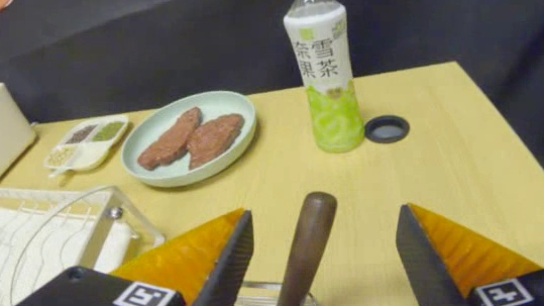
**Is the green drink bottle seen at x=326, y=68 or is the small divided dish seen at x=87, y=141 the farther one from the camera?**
Looks like the small divided dish.

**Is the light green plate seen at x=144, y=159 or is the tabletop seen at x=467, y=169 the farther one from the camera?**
Looks like the light green plate.

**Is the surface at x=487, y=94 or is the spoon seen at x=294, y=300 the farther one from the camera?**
Looks like the surface at x=487, y=94.

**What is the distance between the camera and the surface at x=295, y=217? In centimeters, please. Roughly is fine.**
Looks like 31 centimeters.

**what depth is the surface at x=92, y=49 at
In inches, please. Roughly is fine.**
Approximately 24 inches.

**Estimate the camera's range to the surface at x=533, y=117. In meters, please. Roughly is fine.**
About 0.61 meters.

